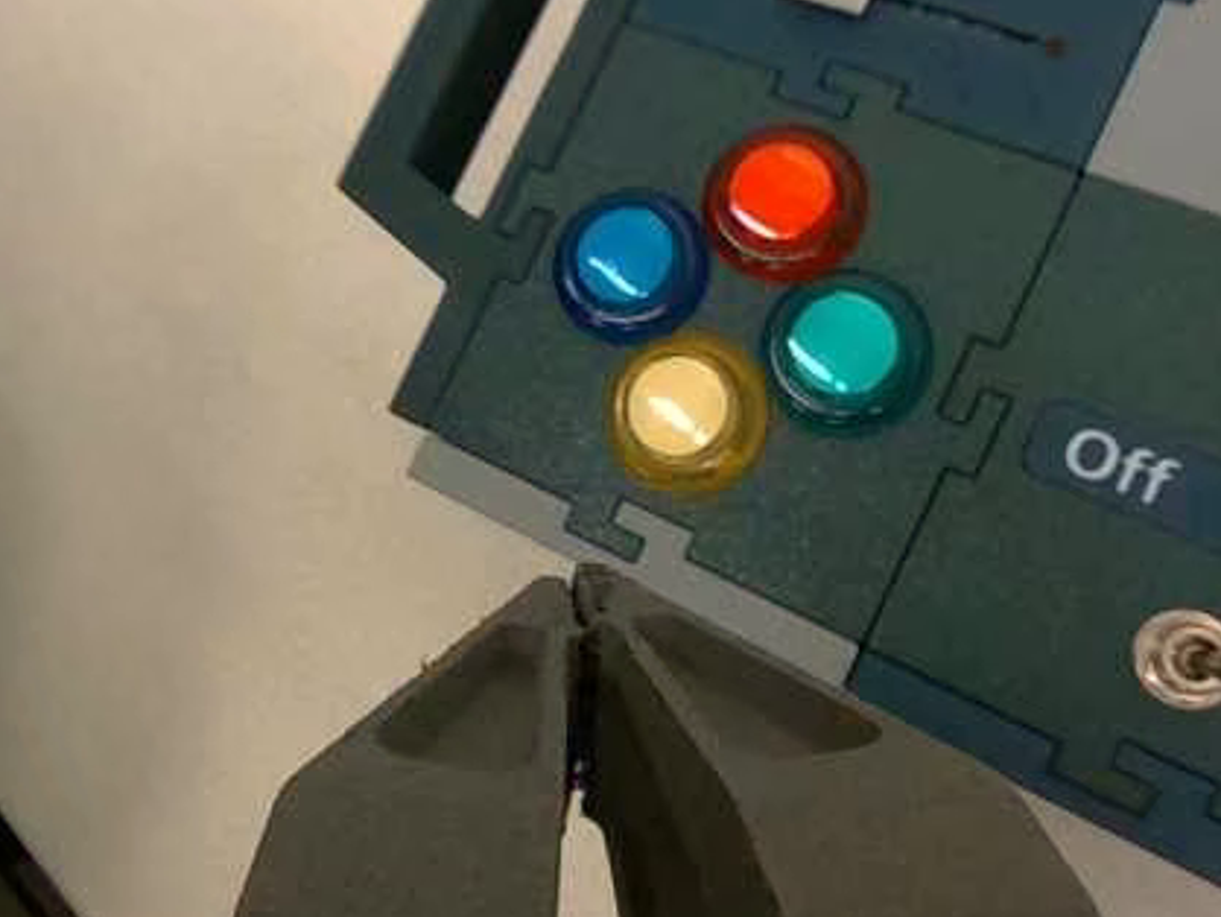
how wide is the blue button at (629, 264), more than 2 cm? yes
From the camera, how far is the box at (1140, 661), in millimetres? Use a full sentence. In this image, the depth of the box at (1140, 661) is roughly 215 mm.
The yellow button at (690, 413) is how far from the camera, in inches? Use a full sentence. Seen from the camera, the yellow button at (690, 413) lies at a depth of 9.5 in.
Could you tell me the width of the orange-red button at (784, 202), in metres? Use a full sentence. Width-wise, the orange-red button at (784, 202) comes in at 0.031 m.
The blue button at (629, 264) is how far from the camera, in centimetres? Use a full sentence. Looking through the camera, the blue button at (629, 264) is about 25.1 cm away.
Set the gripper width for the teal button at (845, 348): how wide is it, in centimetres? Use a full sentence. Side to side, the width of the teal button at (845, 348) is about 3.0 cm.
